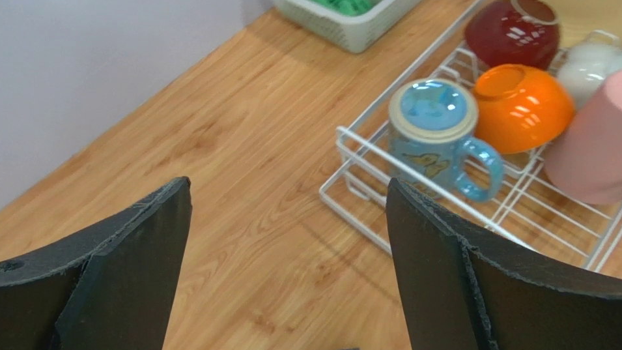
After a quarter turn counterclockwise, is the light-blue mug above or below the cup? Return JSON.
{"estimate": "below"}
To crop the light-blue mug out of this picture while leaving the cup in, which edge, right or left, should the crop come from? Return JSON.
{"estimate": "left"}
